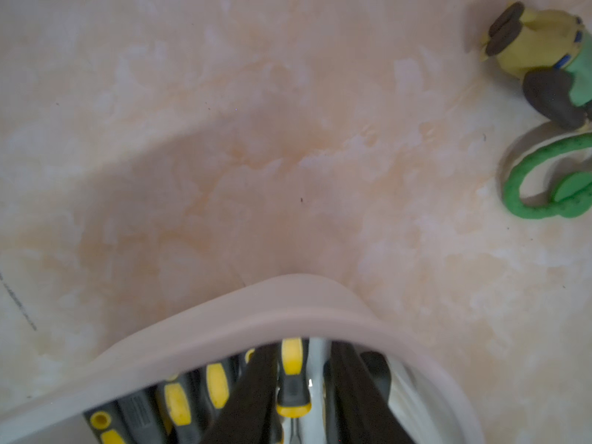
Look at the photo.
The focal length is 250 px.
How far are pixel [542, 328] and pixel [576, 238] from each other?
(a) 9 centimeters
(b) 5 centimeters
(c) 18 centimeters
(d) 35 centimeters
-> b
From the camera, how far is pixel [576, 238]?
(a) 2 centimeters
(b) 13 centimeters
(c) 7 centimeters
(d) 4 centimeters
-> b
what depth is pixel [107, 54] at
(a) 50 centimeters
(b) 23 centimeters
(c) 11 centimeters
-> c
